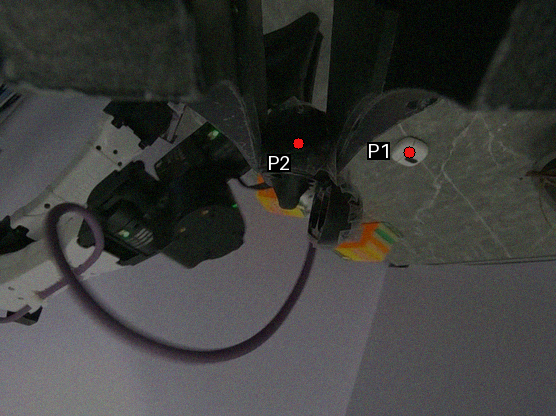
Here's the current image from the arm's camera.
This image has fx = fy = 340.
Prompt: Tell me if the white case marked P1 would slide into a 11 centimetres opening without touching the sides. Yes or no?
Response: Yes

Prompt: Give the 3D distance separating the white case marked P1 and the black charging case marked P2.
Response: ~43.9 centimetres

